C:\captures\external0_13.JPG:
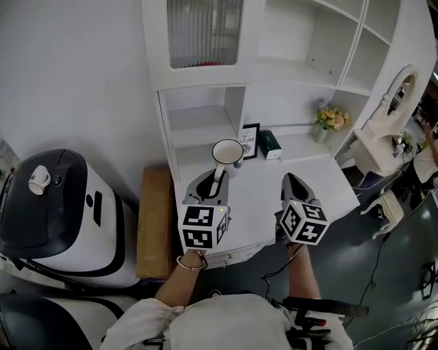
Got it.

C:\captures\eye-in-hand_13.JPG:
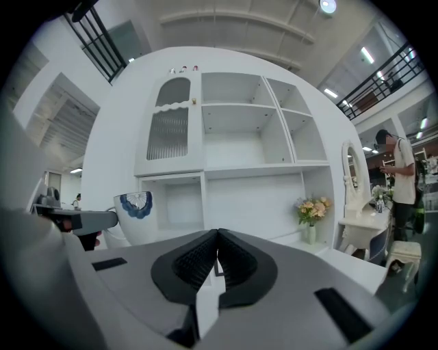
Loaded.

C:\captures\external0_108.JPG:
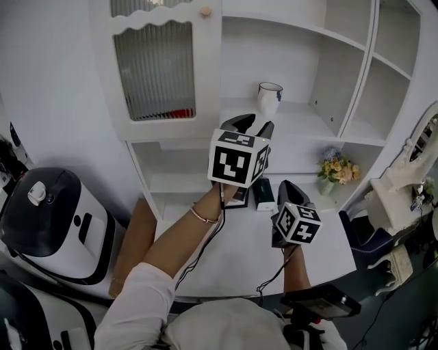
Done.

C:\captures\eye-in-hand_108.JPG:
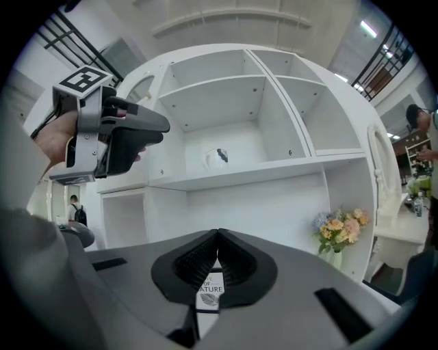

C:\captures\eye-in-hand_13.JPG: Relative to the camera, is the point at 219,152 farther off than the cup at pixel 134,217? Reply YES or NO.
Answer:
YES
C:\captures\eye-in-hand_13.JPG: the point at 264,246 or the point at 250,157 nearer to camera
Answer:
the point at 264,246
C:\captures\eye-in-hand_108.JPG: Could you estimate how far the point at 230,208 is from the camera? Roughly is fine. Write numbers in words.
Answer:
seventeen inches
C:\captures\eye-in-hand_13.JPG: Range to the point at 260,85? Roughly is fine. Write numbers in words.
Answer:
twenty-one inches
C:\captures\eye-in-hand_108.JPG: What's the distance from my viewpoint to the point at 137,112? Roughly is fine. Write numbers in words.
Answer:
four inches
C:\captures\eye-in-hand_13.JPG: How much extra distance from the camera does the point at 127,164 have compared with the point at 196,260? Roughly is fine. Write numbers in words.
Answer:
twenty-one inches
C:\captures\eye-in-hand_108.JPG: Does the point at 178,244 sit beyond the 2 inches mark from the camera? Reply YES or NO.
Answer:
YES
